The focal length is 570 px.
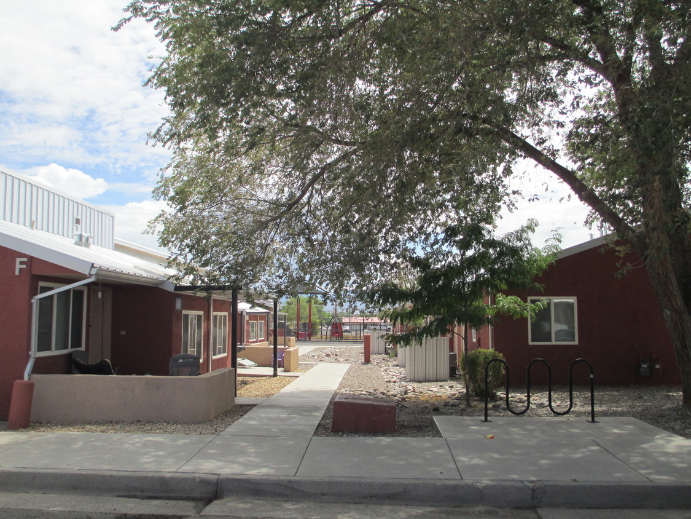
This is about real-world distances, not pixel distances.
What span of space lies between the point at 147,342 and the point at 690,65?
1198cm

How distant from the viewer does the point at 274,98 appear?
9336mm

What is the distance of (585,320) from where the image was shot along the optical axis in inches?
567

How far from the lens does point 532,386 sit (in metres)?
14.3

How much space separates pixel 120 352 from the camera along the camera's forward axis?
44.4 ft

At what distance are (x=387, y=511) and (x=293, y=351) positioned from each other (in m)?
13.5

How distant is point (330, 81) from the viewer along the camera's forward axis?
9.33m

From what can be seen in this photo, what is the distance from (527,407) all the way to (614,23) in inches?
245

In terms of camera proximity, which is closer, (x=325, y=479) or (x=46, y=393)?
(x=325, y=479)

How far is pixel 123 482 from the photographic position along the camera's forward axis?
6.32 metres

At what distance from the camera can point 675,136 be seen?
7629mm

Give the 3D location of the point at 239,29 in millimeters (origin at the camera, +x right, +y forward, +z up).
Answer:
(-1606, 8633, 3497)

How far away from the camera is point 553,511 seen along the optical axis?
5785 mm

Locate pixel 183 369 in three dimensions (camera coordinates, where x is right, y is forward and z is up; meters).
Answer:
(-3.37, 11.80, -2.28)

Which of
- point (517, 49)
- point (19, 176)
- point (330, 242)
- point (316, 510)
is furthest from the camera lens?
point (19, 176)

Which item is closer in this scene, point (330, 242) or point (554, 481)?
point (554, 481)

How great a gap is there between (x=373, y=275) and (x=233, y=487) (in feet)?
17.3

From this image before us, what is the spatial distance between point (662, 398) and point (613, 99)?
639 centimetres

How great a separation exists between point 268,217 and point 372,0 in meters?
4.54

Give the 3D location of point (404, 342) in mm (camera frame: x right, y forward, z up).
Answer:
(1120, 10781, -1580)

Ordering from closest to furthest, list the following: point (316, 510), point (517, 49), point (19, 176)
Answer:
1. point (316, 510)
2. point (517, 49)
3. point (19, 176)

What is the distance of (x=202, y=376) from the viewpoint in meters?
9.53

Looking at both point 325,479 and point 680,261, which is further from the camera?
point 680,261
